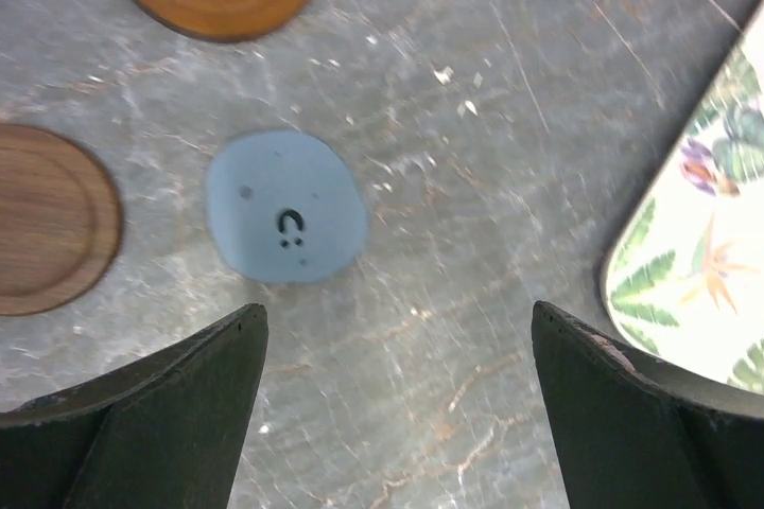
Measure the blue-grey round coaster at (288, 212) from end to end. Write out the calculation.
Physical span ≈ 8.3 cm
Opposite edges: (207, 209), (363, 204)
Apparent span = √((363 − 207)² + (209 − 204)²) = 156 px
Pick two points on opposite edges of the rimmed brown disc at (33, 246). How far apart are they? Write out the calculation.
Physical span ≈ 8.7 cm
Opposite edges: (33, 127), (33, 312)
Apparent span = 312 − 127 = 185 px
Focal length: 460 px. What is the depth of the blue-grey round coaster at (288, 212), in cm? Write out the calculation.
Distance = focal length × physical span ÷ apparent span = 460 × 8.3 ÷ 156 = 24.5 cm
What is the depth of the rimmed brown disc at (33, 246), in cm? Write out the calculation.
Distance = focal length × physical span ÷ apparent span = 460 × 8.7 ÷ 185 = 21.6 cm
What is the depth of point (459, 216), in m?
0.28
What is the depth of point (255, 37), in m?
0.24
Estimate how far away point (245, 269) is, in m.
0.24
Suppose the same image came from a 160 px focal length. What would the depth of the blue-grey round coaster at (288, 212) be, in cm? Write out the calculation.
Distance = focal length × physical span ÷ apparent span = 160 × 8.3 ÷ 156 = 8.5 cm
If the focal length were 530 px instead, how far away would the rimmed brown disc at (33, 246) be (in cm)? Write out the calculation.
Distance = focal length × physical span ÷ apparent span = 530 × 8.7 ÷ 185 = 24.9 cm
